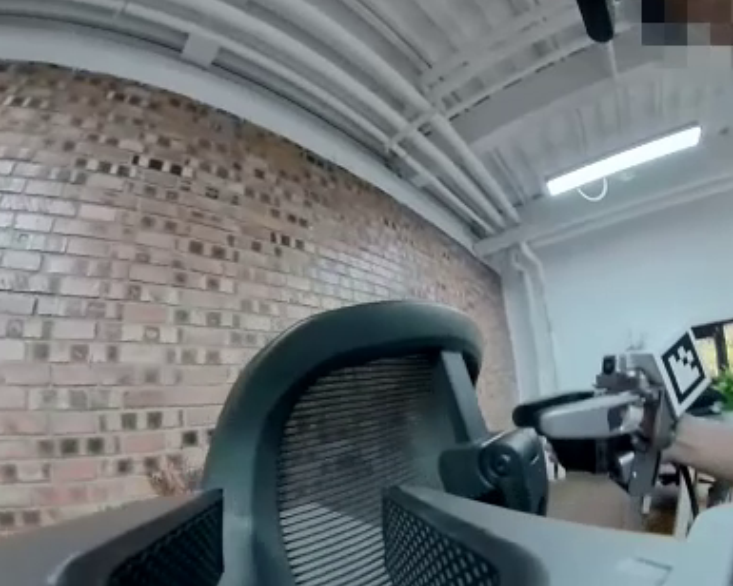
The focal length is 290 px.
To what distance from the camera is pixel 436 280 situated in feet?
6.898

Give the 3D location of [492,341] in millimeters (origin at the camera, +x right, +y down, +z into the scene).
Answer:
(1220, 431, 2719)

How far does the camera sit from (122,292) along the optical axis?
0.632m

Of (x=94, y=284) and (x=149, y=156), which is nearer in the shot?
(x=94, y=284)

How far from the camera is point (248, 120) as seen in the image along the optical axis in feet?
4.033

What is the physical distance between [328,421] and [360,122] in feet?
5.602

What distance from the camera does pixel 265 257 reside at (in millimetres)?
1052

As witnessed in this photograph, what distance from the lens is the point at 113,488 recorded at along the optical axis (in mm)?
432

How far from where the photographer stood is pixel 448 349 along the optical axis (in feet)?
0.633

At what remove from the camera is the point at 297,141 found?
142.0 centimetres

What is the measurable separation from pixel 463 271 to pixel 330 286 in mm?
1691

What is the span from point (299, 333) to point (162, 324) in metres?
0.779

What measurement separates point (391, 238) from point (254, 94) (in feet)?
3.596

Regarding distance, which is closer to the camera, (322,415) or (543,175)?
(322,415)

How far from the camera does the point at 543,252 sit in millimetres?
3131

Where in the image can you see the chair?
(349, 482)

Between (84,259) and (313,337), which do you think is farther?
(84,259)

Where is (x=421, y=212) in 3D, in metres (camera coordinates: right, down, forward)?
(0.421, -0.615, 2.237)
